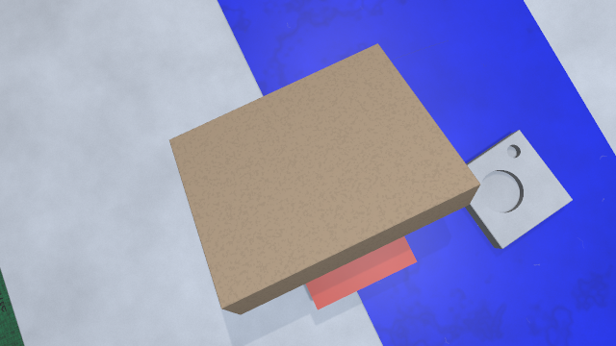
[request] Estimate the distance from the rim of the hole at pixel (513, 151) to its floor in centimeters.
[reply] Approximately 0.6 cm.
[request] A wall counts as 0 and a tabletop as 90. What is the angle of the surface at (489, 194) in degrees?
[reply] Approximately 90°.
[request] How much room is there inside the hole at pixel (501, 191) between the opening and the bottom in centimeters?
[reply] Approximately 0.6 cm.
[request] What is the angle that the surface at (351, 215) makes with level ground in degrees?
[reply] Approximately 20°.
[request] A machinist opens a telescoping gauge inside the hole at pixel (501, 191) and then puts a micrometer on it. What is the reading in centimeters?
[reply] Approximately 3.2 cm.
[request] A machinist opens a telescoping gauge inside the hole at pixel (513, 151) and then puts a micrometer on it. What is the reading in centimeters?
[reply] Approximately 1.0 cm.
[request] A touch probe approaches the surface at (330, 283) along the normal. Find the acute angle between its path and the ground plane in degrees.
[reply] Approximately 90°.
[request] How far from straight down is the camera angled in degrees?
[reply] Approximately 7°.
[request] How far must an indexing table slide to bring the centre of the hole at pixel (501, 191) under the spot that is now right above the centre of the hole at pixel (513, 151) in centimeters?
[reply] Approximately 3.2 cm.
